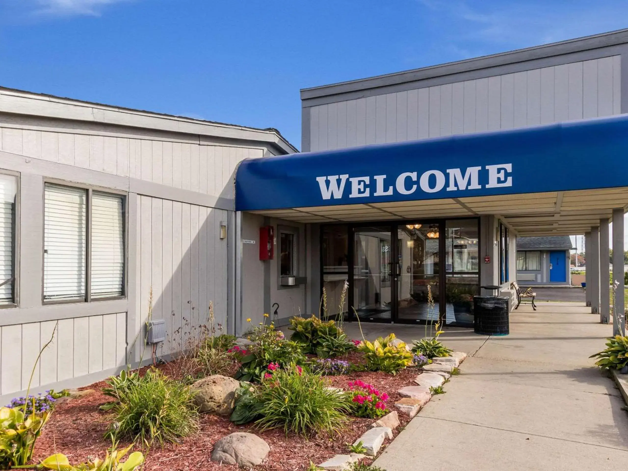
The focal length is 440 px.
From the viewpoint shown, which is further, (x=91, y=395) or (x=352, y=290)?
(x=352, y=290)

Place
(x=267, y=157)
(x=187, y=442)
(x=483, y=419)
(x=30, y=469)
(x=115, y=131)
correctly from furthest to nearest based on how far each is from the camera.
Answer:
1. (x=267, y=157)
2. (x=115, y=131)
3. (x=483, y=419)
4. (x=187, y=442)
5. (x=30, y=469)

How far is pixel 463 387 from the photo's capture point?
5.49 metres

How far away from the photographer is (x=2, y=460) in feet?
9.77

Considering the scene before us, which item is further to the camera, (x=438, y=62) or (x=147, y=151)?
(x=438, y=62)

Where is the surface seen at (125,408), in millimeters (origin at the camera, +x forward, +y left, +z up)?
(3810, 1598, -1463)

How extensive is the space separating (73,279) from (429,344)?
202 inches

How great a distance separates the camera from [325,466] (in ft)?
10.7

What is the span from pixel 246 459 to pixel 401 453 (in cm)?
128

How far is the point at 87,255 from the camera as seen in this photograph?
19.0 ft

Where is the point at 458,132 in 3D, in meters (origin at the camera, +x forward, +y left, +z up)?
(11.45, -3.76, 2.67)

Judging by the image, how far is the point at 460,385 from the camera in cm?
559

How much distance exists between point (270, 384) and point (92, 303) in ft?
9.40

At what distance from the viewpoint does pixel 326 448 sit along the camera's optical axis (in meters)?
3.65

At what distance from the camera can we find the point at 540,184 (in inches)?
253

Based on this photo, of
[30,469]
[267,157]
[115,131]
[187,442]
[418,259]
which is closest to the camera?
[30,469]

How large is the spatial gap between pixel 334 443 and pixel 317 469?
0.53 metres

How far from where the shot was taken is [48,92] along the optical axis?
546 centimetres

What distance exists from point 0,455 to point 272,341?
311 centimetres

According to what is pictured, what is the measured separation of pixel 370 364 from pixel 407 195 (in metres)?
2.85

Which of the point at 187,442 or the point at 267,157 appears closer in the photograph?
the point at 187,442

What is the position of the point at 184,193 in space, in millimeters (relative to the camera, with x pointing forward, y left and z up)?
(7412, 2138, 701)

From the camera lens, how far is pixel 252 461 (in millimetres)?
3354
